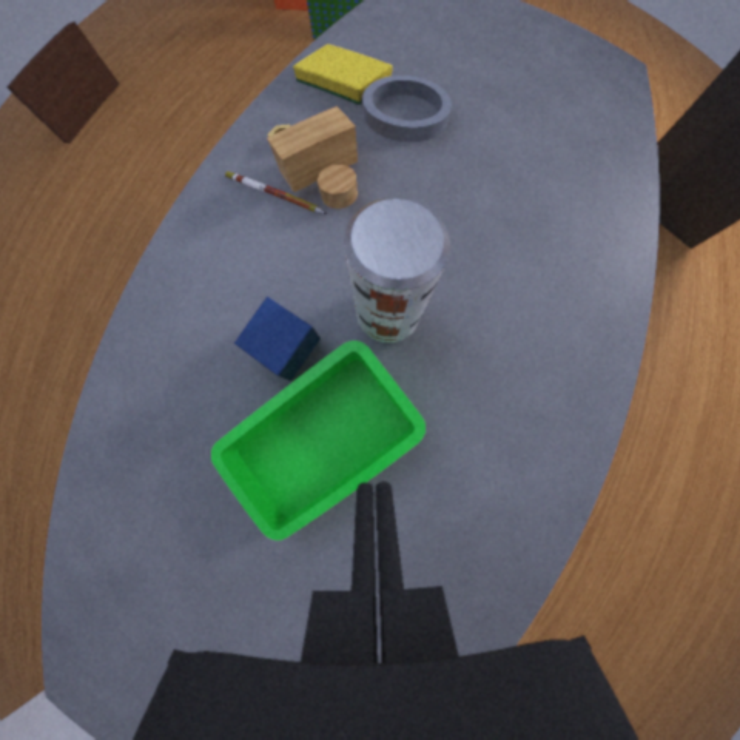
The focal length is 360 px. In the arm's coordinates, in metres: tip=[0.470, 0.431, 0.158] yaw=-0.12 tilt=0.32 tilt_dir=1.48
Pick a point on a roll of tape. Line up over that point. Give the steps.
Roll of tape: at (406, 128)
Going straight down, the gripper lands at: (374, 469)
Gap right in the image ~ 0.046 m
Gap up in the image ~ 0.315 m
Image right, in the arm's axes = (cos(yaw), sin(yaw)) = (cos(-0.12), sin(-0.12)) = (0.993, -0.120)
Image up, in the arm's axes = (-sin(yaw), cos(yaw)) = (0.120, 0.993)
Move = gap right * image right + gap up * image up = 0.046 * (0.993, -0.120) + 0.315 * (0.120, 0.993) = (0.083, 0.307) m
Target = tip + move = (0.470, 0.431) + (0.083, 0.307) = (0.553, 0.738) m
Distance to move = sqrt(0.083**2 + 0.307**2) = 0.318 m
Lined up already (within 0.02 m)? 0.318 >= 0.02, so no
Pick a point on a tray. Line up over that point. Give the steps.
Tray: at (318, 441)
Going straight down, the gripper lands at: (374, 469)
Gap right in the image ~ -0.044 m
Gap up in the image ~ 0.018 m
Image right, in the arm's axes = (cos(yaw), sin(yaw)) = (cos(-0.12), sin(-0.12)) = (0.993, -0.120)
Image up, in the arm's axes = (-sin(yaw), cos(yaw)) = (0.120, 0.993)
Move = gap right * image right + gap up * image up = -0.044 * (0.993, -0.120) + 0.018 * (0.120, 0.993) = (-0.042, 0.023) m
Target = tip + move = (0.470, 0.431) + (-0.042, 0.023) = (0.428, 0.454) m
Distance to move = sqrt((-0.042)**2 + 0.023**2) = 0.048 m
Lined up already (within 0.02 m)? 0.048 >= 0.02, so no
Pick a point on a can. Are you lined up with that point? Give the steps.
Can: at (393, 264)
Going straight down, the gripper lands at: (374, 469)
Gap right in the image ~ 0.013 m
Gap up in the image ~ 0.107 m
Image right, in the arm's axes = (cos(yaw), sin(yaw)) = (cos(-0.12), sin(-0.12)) = (0.993, -0.120)
Image up, in the arm's axes = (-sin(yaw), cos(yaw)) = (0.120, 0.993)
Move = gap right * image right + gap up * image up = 0.013 * (0.993, -0.120) + 0.107 * (0.120, 0.993) = (0.026, 0.105) m
Target = tip + move = (0.470, 0.431) + (0.026, 0.105) = (0.496, 0.536) m
Distance to move = sqrt(0.026**2 + 0.105**2) = 0.108 m
Lined up (within 0.02 m)? 0.108 >= 0.02, so no
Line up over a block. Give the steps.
Block: at (315, 147)
Going straight down, the gripper lands at: (374, 469)
Gap right in the image ~ -0.040 m
Gap up in the image ~ 0.267 m
Image right, in the arm's axes = (cos(yaw), sin(yaw)) = (cos(-0.12), sin(-0.12)) = (0.993, -0.120)
Image up, in the arm's axes = (-sin(yaw), cos(yaw)) = (0.120, 0.993)
Move = gap right * image right + gap up * image up = -0.040 * (0.993, -0.120) + 0.267 * (0.120, 0.993) = (-0.008, 0.270) m
Target = tip + move = (0.470, 0.431) + (-0.008, 0.270) = (0.462, 0.701) m
Distance to move = sqrt((-0.008)**2 + 0.270**2) = 0.270 m
Lined up already (within 0.02 m)? 0.270 >= 0.02, so no
